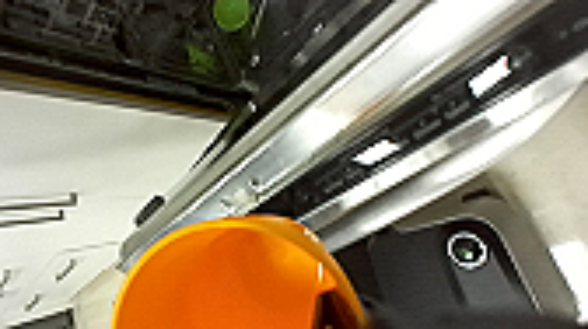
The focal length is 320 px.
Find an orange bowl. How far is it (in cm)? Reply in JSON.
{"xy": [232, 285], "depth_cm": 16.3}
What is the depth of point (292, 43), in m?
0.849
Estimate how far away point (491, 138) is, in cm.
32.1
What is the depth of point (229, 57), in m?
0.984
